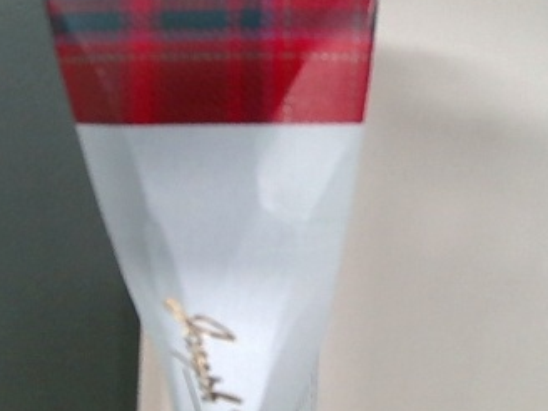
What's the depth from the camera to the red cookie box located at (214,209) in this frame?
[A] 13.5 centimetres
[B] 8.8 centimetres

[B]

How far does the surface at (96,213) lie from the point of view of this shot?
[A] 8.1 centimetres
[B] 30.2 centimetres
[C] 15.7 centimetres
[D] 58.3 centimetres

[B]

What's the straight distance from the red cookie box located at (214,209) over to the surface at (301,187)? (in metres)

0.012 metres

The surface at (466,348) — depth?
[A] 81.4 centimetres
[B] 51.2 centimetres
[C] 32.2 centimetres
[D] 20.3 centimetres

[C]

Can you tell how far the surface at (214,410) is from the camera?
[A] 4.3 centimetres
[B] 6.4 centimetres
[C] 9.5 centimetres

[C]

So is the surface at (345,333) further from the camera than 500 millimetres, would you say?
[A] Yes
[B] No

[B]

